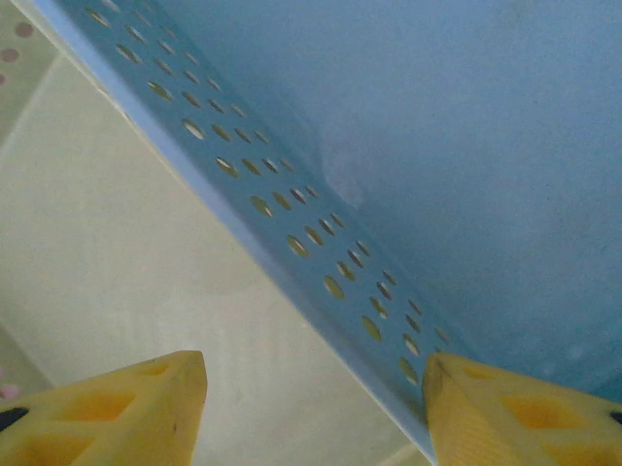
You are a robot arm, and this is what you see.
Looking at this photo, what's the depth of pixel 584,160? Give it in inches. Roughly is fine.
about 6 in
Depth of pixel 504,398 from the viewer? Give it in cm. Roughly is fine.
about 7 cm
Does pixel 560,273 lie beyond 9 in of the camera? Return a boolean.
false
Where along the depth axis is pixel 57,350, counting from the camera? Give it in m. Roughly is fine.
about 0.22 m
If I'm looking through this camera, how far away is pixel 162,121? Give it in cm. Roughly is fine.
about 10 cm
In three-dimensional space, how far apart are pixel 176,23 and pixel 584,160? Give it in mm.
about 181 mm
